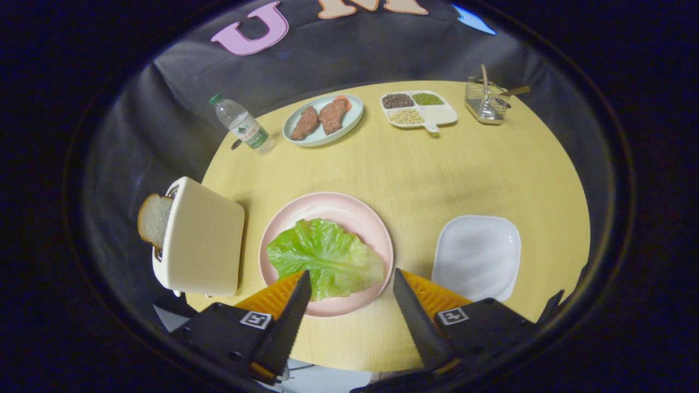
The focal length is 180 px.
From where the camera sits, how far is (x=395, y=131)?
34.3cm

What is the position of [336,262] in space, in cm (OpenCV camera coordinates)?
(-2.4, 9.0, 22.8)

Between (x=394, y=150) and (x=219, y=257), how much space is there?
395mm

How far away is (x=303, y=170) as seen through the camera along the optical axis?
1.167ft

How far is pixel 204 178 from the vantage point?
48.7 centimetres

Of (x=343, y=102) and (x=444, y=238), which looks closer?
(x=444, y=238)

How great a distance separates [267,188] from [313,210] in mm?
154

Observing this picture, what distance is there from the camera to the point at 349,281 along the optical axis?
0.212 m

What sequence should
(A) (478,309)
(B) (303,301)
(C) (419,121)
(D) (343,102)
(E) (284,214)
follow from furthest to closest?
(D) (343,102), (C) (419,121), (E) (284,214), (B) (303,301), (A) (478,309)

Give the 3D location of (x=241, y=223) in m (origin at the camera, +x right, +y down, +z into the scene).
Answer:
(-0.230, 0.046, 0.312)

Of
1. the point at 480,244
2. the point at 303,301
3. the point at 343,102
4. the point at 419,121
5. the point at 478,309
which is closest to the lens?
the point at 478,309

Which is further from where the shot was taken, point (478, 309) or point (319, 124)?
point (319, 124)

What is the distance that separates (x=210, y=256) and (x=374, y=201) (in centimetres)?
30.4

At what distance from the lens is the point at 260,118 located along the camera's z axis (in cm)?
56.4

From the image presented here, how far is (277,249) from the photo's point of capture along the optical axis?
239 millimetres

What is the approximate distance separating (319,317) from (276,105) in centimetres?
85.0

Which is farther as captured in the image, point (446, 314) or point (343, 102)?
point (343, 102)

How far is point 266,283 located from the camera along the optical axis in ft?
0.760

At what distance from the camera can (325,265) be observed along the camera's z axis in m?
0.226

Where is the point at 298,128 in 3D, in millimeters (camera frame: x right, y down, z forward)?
(-141, -217, 399)

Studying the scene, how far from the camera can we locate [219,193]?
41.0 cm

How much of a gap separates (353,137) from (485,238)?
1.093 feet

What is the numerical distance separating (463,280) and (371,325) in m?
0.145
